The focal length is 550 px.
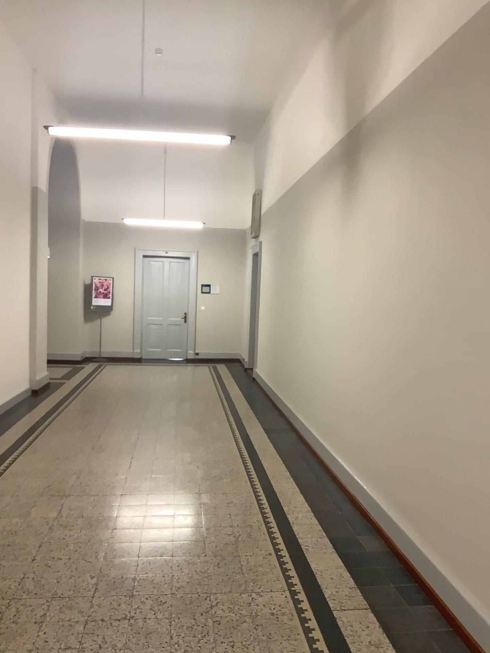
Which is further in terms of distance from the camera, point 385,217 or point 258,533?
point 385,217

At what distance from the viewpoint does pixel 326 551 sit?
3.32 metres

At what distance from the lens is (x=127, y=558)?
315cm

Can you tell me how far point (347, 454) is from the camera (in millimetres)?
4496

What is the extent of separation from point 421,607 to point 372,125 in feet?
10.5

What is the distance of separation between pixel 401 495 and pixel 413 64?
8.86 feet

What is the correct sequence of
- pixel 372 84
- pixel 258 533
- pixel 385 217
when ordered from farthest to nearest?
pixel 372 84
pixel 385 217
pixel 258 533

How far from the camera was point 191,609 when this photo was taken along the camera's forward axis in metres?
2.68

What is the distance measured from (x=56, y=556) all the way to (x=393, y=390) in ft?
7.51

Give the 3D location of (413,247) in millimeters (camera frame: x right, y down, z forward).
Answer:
(1035, -439, 3328)

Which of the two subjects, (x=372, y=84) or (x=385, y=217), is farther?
(x=372, y=84)

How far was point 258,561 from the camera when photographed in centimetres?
318

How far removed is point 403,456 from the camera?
336cm

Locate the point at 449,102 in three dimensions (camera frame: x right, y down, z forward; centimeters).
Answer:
(110, -116, 292)

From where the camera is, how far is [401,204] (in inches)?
139

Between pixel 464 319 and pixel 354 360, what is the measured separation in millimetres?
1708

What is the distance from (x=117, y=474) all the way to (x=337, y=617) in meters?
2.42

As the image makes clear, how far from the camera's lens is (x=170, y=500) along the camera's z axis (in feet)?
13.3

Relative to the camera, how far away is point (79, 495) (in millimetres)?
4066

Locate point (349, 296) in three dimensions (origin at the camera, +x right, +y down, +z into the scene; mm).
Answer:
(884, -196, 4559)

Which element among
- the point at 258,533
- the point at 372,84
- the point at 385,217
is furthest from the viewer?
the point at 372,84

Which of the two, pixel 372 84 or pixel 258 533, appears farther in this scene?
pixel 372 84

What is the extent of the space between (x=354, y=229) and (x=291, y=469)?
2187mm
